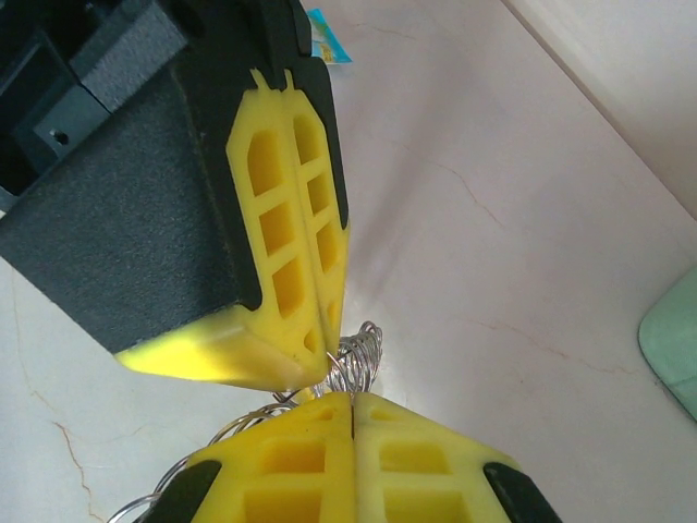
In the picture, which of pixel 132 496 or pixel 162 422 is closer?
pixel 132 496

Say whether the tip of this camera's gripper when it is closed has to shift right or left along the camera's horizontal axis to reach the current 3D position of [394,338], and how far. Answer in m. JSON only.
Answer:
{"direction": "right", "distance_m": 0.033}

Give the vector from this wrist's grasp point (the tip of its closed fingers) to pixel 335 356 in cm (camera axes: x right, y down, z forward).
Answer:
(-0.4, -1.1, 0.6)

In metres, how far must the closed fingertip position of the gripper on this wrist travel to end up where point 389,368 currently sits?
0.198

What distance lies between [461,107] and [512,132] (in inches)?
2.53

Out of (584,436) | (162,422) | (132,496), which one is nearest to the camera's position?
(132,496)

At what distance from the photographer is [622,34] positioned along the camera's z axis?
1.803 feet

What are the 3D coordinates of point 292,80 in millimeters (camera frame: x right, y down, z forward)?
(-11, -36, 84)

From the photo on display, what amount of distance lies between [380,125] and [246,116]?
0.363 m

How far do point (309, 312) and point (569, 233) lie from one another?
39.9cm

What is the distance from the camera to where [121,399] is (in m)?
0.230

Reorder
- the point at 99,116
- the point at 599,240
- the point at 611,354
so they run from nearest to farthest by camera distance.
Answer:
the point at 99,116 → the point at 611,354 → the point at 599,240

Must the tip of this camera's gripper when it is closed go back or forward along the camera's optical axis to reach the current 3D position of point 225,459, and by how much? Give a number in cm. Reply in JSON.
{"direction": "back", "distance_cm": 3.0}

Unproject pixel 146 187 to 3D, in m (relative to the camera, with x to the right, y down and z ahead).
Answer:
(-0.029, -0.011, 0.061)

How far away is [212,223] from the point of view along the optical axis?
6.1 centimetres

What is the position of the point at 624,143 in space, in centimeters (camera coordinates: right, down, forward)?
(35.4, -15.0, 54.0)

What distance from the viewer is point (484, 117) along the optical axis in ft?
1.548

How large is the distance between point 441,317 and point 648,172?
0.390 meters

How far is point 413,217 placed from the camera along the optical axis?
1.190ft

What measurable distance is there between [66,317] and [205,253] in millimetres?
230

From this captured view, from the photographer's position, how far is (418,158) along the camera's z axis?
40.4 centimetres

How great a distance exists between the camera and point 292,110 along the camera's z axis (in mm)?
83

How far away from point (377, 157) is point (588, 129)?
1.040 ft

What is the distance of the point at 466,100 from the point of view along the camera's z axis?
47.7cm

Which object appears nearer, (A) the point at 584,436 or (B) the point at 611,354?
(A) the point at 584,436

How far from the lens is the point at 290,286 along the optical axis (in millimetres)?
84
